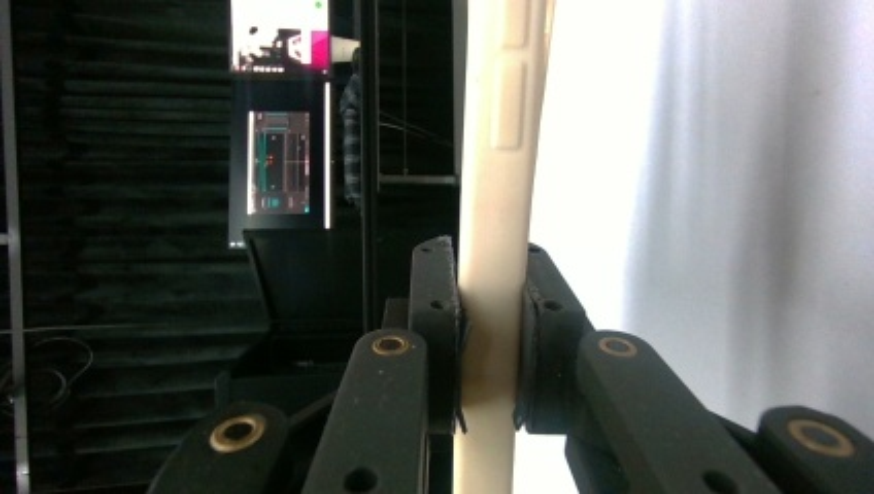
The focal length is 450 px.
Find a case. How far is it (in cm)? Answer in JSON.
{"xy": [497, 256], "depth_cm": 8.4}
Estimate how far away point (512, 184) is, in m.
0.08
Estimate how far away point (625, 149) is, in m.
0.21
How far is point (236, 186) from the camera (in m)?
1.75
